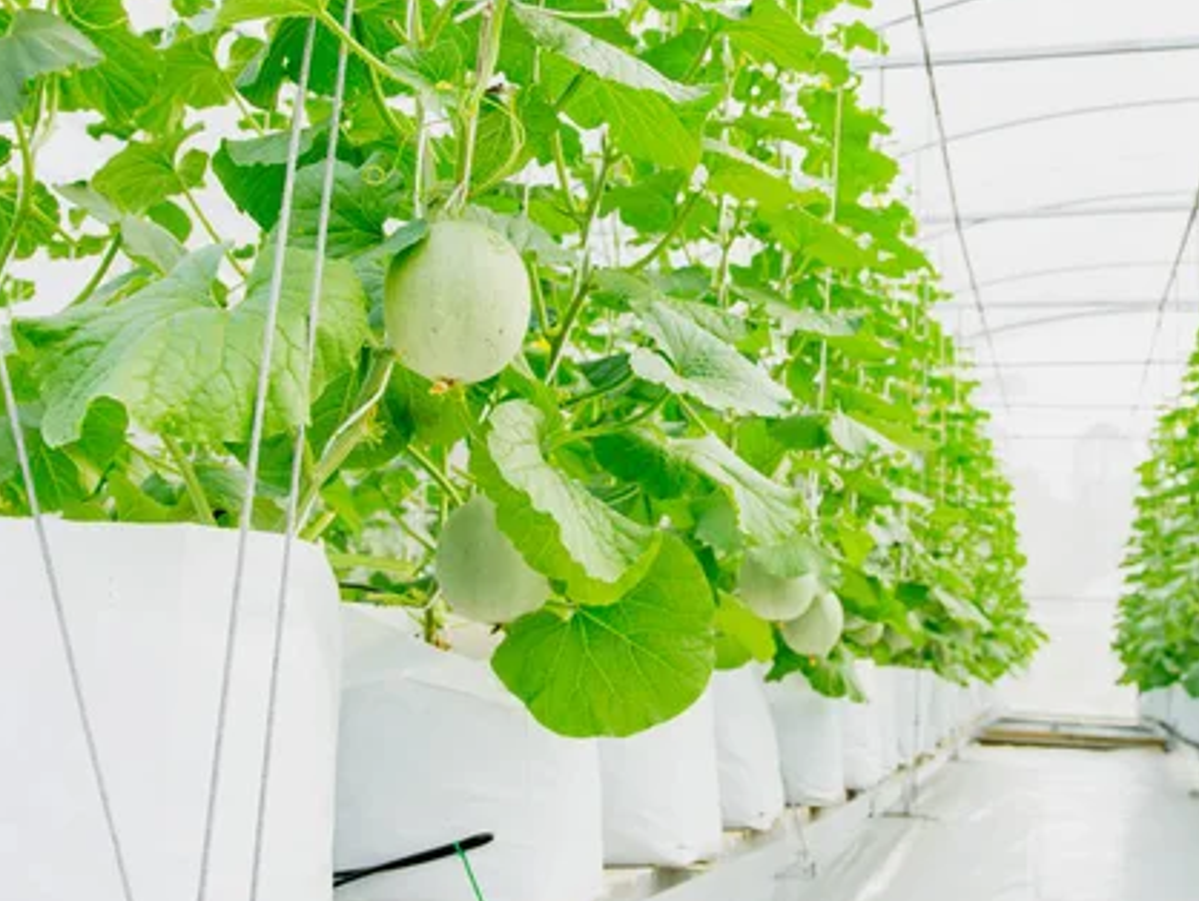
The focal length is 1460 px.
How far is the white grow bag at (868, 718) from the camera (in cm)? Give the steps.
Edges: (864, 661), (869, 788)
Actual span ≈ 28.2 cm
Span in pixels = √((869 - 864)² + (788 - 661)²) = 127 px
Distance from the camera = focal length · actual span / span in pixels = 1460 · 28.2 / 127 = 324.2 cm
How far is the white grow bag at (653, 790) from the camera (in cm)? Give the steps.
Edges: (703, 692), (701, 860)
Actual span ≈ 18.3 cm
Span in pixels = √((703 - 701)² + (860 - 692)²) = 168 px
Distance from the camera = focal length · actual span / span in pixels = 1460 · 18.3 / 168 = 159.0 cm
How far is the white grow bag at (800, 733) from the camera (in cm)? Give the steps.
Edges: (796, 675), (821, 806)
Actual span ≈ 24.5 cm
Span in pixels = √((821 - 796)² + (806 - 675)²) = 133 px
Distance from the camera = focal length · actual span / span in pixels = 1460 · 24.5 / 133 = 268.9 cm
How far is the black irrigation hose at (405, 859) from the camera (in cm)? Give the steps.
Edges: (332, 880), (495, 838)
Actual span ≈ 13.2 cm
Span in pixels = √((495 - 332)² + (880 - 838)²) = 168 px
Distance from the camera = focal length · actual span / span in pixels = 1460 · 13.2 / 168 = 114.7 cm
